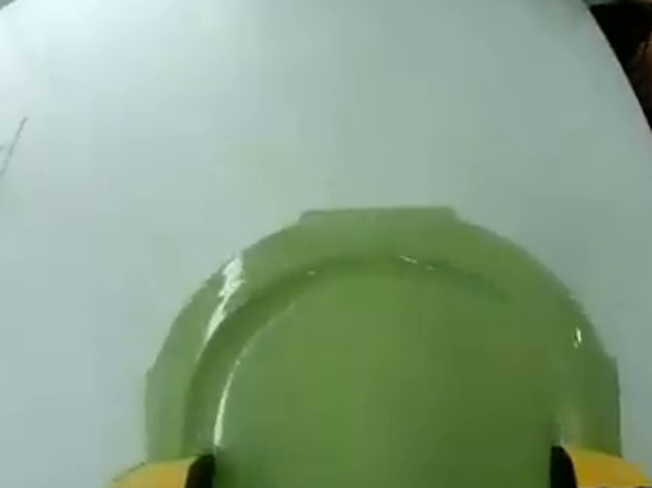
### How far from the camera would you say point [494, 80] is in cm?
It's 24.6 centimetres away.

### How much greater is the camera distance to point [176, 162] than to point [594, 202] in cm?
Depth difference is 4.7 centimetres.

### Looking at this photo, what's the depth of point [517, 228] in cm?
I'd estimate 20.3 centimetres.

### Depth reading at point [219, 4] in cm?
32.4 centimetres or so.

### Which is at less depth: point [415, 70] or point [385, 439]?
That would be point [385, 439].

### Please determine how far apart point [219, 4] and point [176, 162] are. (Unit: cm)
Around 19.0 centimetres.

### how far between point [594, 202] and point [415, 70]
(Unit: cm)
roughly 14.8 centimetres

